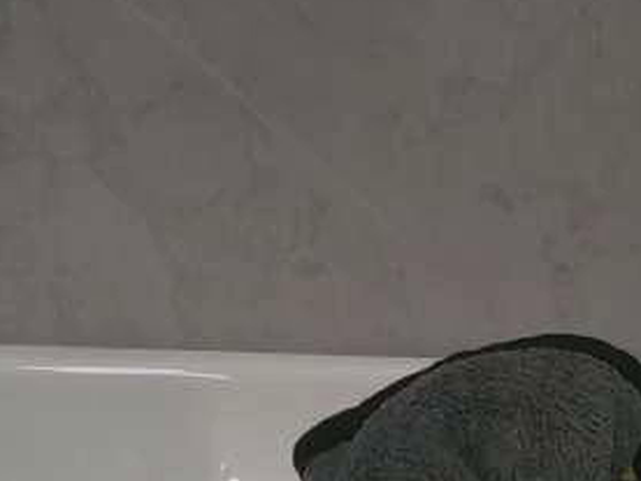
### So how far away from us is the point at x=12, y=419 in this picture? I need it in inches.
About 14.7 inches.

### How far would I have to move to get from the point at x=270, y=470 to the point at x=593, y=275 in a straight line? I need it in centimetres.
About 15.2 centimetres.

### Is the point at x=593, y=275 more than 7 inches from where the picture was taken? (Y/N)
Y.

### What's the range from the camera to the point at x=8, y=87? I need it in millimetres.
About 373 millimetres.

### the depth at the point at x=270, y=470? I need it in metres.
About 0.352 metres.

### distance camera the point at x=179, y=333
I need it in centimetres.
About 38.4 centimetres.

